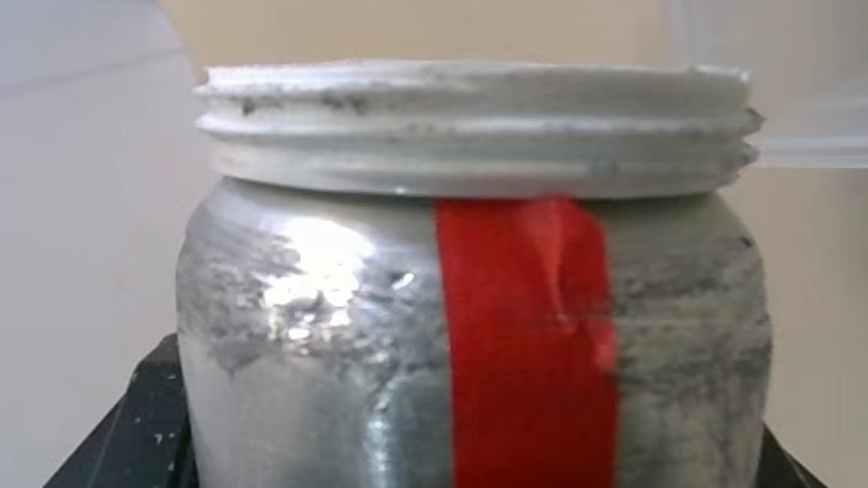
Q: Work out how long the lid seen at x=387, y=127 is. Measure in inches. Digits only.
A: 1.7
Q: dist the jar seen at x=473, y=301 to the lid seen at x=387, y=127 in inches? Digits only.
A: 0.6
